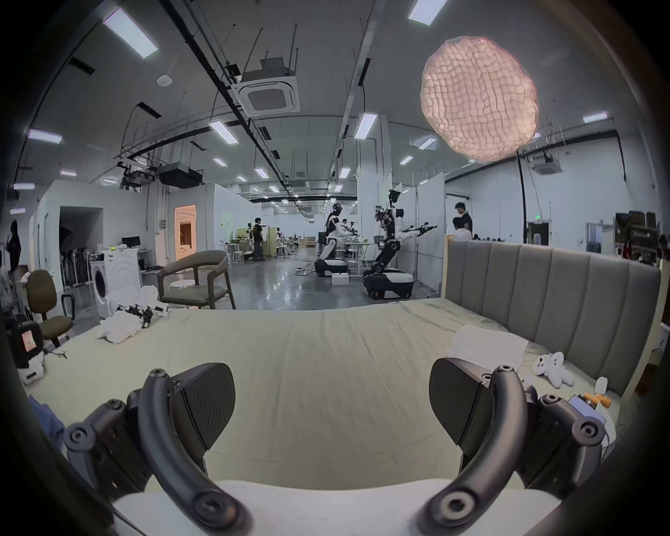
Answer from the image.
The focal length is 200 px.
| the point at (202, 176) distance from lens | 19 feet. |
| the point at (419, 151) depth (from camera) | 21 feet. |
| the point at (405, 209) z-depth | 12 feet. |
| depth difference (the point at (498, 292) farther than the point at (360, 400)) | 1 foot. |
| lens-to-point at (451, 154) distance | 20 feet. |
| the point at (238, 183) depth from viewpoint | 23 feet. |
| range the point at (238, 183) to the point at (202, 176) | 5 feet. |
